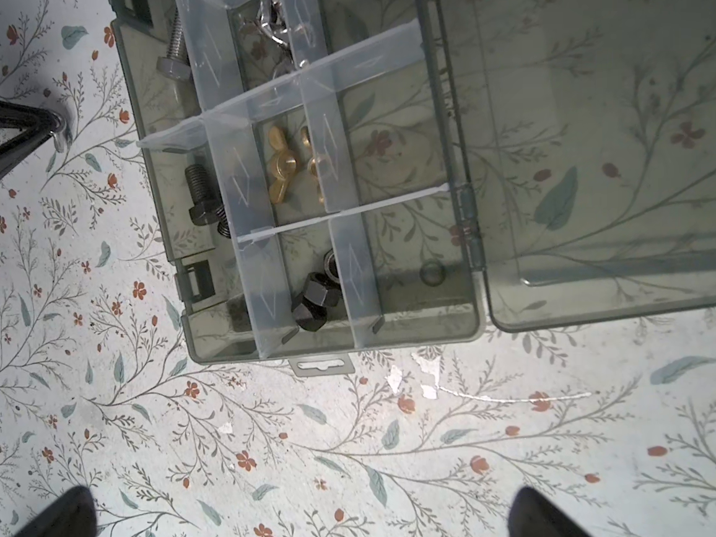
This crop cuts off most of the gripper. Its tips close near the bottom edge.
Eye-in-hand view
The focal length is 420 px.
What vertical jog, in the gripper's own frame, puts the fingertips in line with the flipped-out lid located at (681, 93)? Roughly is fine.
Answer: Up: 7 centimeters.
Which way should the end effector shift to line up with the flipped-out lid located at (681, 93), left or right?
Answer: Right.
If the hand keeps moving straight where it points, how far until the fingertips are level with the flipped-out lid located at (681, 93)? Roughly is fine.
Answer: Approx. 15 centimeters.
